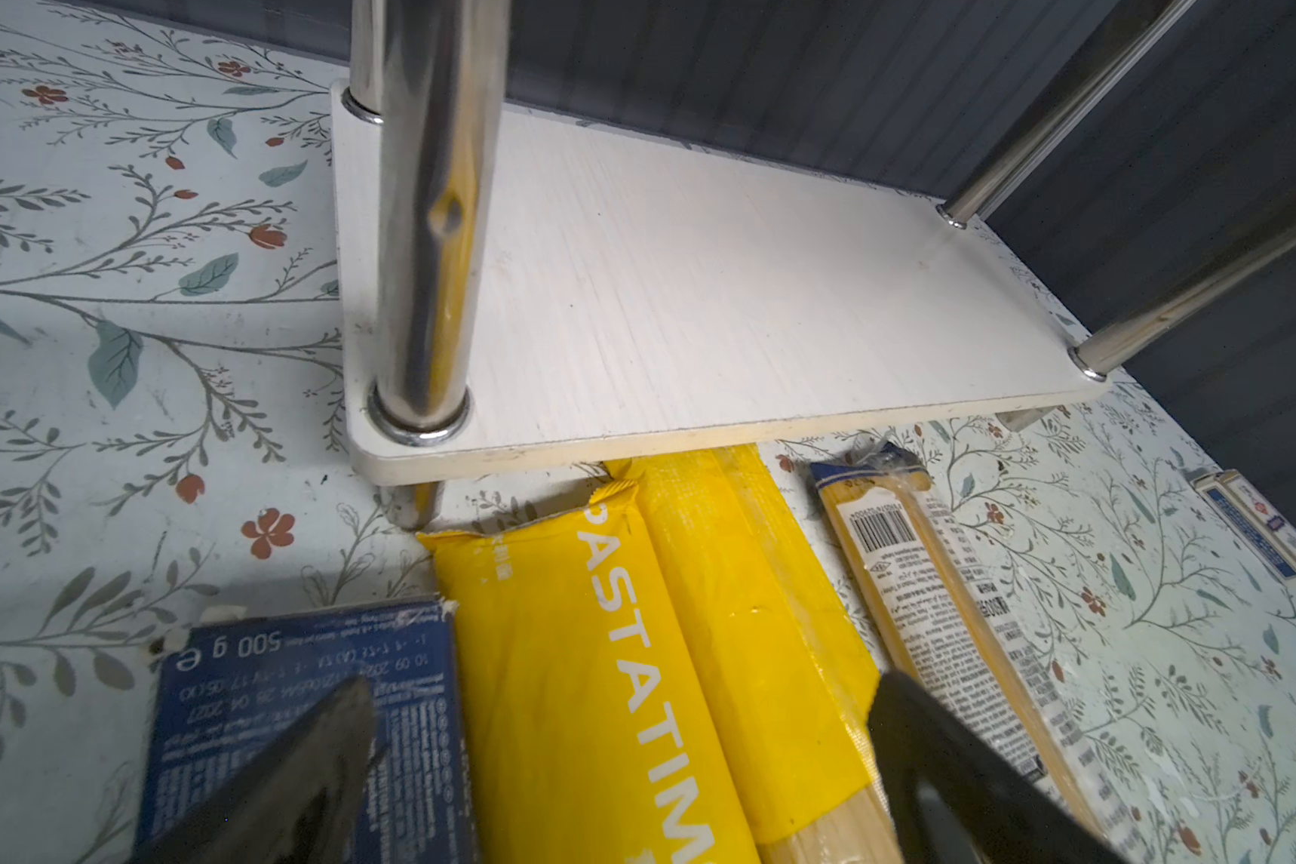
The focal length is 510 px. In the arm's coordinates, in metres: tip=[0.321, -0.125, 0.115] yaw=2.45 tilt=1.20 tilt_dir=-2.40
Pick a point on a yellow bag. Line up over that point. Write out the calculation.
Yellow bag: at (599, 767)
Going straight down, the gripper lands at: (534, 761)
Error right in the image ≈ 0.019 m
Error up in the image ≈ -0.001 m
Image right, in the arm's axes = (cos(yaw), sin(yaw)) = (cos(2.45), sin(2.45)) = (-0.770, 0.638)
Image up, in the arm's axes = (-sin(yaw), cos(yaw)) = (-0.638, -0.770)
Move = error right × image right + error up × image up = 0.019 × (-0.770, 0.638) + (-0.001) × (-0.638, -0.770) = (-0.014, 0.013) m
New position = tip + move = (0.321, -0.125) + (-0.014, 0.013) = (0.307, -0.112) m
Distance to move = √((-0.014)² + 0.013²) = 0.019 m
Lined up before moving (within 0.02 m)? 0.019 < 0.02, so yes
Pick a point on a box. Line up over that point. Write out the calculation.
Box: at (252, 670)
Going straight down, the gripper lands at: (534, 761)
Error right in the image ≈ -0.079 m
Error up in the image ≈ 0.014 m
Image right, in the arm's axes = (cos(yaw), sin(yaw)) = (cos(2.45), sin(2.45)) = (-0.770, 0.638)
Image up, in the arm's axes = (-sin(yaw), cos(yaw)) = (-0.638, -0.770)
Move = error right × image right + error up × image up = -0.079 × (-0.770, 0.638) + 0.014 × (-0.638, -0.770) = (0.052, -0.061) m
New position = tip + move = (0.321, -0.125) + (0.052, -0.061) = (0.373, -0.186) m
Distance to move = √(0.052² + (-0.061)²) = 0.080 m
Lined up before moving (within 0.02 m)? 0.080 ≥ 0.02, so no
